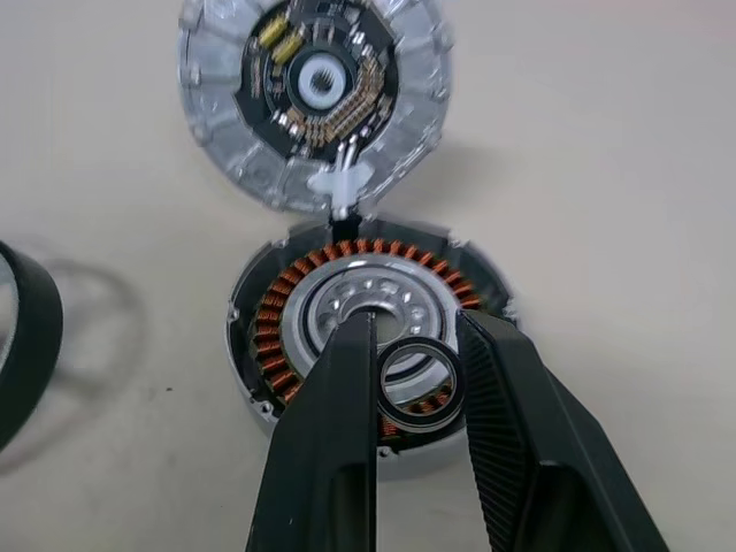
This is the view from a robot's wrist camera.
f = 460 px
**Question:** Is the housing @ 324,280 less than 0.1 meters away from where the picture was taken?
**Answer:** no

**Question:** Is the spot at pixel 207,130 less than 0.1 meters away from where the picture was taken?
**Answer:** no

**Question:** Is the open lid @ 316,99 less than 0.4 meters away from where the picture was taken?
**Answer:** yes

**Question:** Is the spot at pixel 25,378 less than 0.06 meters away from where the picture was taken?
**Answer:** no

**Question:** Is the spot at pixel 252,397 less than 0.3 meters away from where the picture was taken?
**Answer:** yes

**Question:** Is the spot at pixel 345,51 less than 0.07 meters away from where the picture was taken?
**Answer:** no

